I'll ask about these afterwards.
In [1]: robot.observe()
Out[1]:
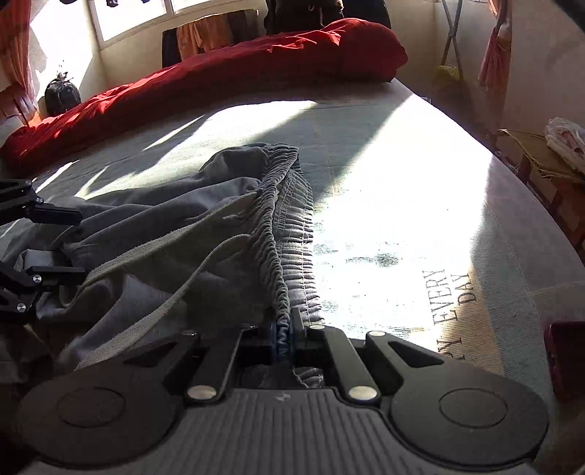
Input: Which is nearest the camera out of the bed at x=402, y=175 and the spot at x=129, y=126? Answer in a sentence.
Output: Of the bed at x=402, y=175 and the spot at x=129, y=126, the shallower in depth is the bed at x=402, y=175.
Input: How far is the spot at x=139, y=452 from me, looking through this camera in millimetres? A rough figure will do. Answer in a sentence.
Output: The range from the camera to the spot at x=139, y=452 is 34 mm.
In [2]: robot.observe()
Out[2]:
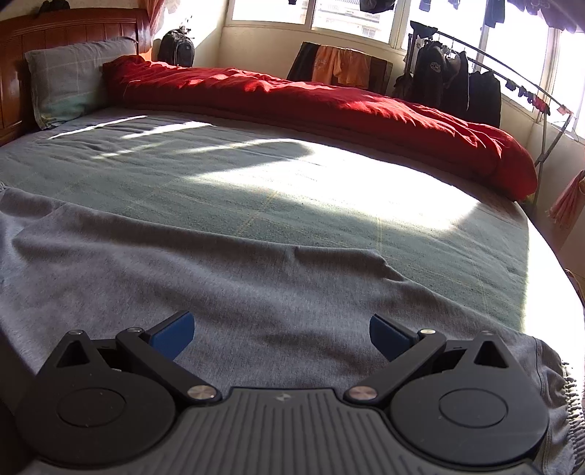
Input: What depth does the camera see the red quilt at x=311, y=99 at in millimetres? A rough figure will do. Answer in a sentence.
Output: Relative to the camera, the red quilt at x=311, y=99 sits at a depth of 717 mm.
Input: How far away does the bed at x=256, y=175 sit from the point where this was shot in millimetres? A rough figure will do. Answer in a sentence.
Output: The distance from the camera to the bed at x=256, y=175 is 452 mm.
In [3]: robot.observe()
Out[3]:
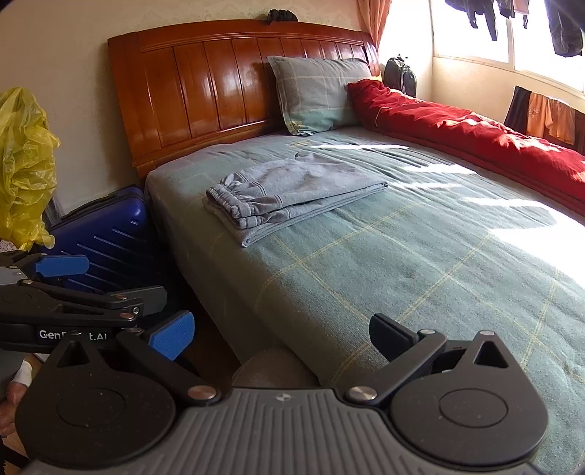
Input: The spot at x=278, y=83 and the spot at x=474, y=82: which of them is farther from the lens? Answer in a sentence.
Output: Depth comparison of the spot at x=278, y=83 and the spot at x=474, y=82: the farther is the spot at x=474, y=82.
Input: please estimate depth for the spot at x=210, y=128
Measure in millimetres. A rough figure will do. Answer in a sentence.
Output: Judging by eye, the spot at x=210, y=128 is 969 mm from the camera.
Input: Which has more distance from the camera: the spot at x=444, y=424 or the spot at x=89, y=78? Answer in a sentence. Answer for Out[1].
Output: For the spot at x=89, y=78 versus the spot at x=444, y=424, the deeper object is the spot at x=89, y=78.
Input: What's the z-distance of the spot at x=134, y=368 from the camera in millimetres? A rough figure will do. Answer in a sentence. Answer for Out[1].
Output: The camera sees the spot at x=134, y=368 at a depth of 59 mm.
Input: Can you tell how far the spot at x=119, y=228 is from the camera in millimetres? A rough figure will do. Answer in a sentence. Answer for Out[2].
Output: In camera coordinates, the spot at x=119, y=228 has a depth of 274 mm.
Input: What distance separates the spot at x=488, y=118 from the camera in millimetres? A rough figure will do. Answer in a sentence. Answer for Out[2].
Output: The distance between the lens and the spot at x=488, y=118 is 1299 mm.
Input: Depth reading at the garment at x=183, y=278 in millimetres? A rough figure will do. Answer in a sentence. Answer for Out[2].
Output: The distance between the camera and the garment at x=183, y=278 comes out to 233 mm.
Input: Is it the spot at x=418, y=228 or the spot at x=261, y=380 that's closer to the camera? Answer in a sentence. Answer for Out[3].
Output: The spot at x=418, y=228 and the spot at x=261, y=380 differ in depth, and the closer of them is the spot at x=261, y=380.
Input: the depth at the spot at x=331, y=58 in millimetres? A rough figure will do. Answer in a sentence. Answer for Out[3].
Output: From where the picture was taken, the spot at x=331, y=58 is about 1152 mm away.
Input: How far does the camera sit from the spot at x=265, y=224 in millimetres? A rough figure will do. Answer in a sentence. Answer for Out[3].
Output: From the lens, the spot at x=265, y=224 is about 439 mm away.
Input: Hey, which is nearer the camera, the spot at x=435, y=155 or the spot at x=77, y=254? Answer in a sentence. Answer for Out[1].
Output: Comparing the spot at x=435, y=155 and the spot at x=77, y=254, the smaller distance from the camera belongs to the spot at x=77, y=254.
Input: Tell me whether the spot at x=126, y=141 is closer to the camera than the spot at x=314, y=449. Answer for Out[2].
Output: No.
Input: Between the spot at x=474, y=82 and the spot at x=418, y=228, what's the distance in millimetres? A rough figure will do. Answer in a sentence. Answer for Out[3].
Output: The estimated distance from the spot at x=418, y=228 to the spot at x=474, y=82 is 2413 mm.
